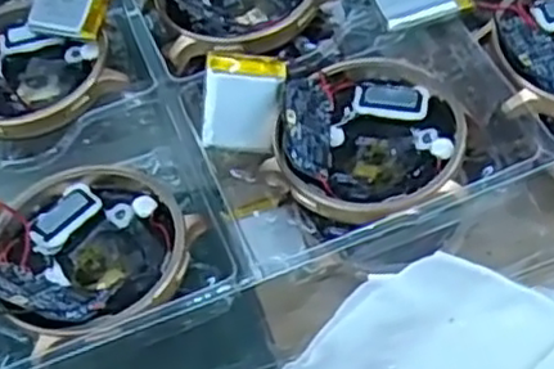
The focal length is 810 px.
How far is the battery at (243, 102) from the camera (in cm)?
19.5
